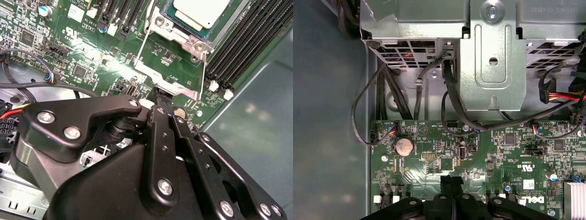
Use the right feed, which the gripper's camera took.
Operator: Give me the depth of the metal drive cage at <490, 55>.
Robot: The camera is 13.0 cm from the metal drive cage at <490, 55>.
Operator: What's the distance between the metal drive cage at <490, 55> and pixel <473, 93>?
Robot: 3.0 cm
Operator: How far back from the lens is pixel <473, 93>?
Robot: It's 13.0 cm away.
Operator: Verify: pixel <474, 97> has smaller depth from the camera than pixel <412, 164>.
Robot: Yes
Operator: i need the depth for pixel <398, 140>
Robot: 20.5 cm.
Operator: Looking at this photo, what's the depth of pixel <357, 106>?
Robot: 18.2 cm from the camera.
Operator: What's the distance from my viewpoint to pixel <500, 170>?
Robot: I'd say 21.1 cm.
